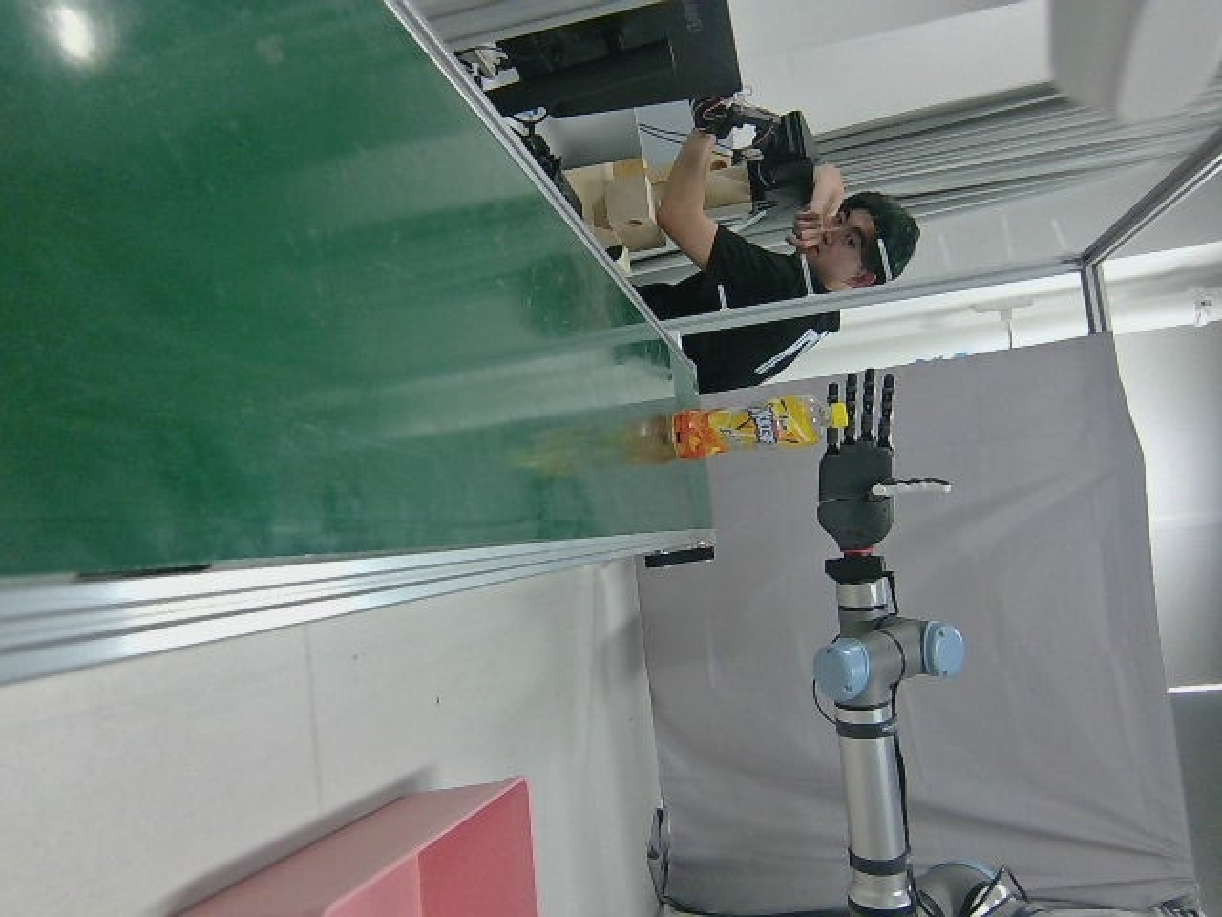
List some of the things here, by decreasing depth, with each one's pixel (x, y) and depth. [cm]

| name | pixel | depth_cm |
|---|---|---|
| black monitor | [669, 50] | 113.3 |
| pink box | [461, 851] | 72.6 |

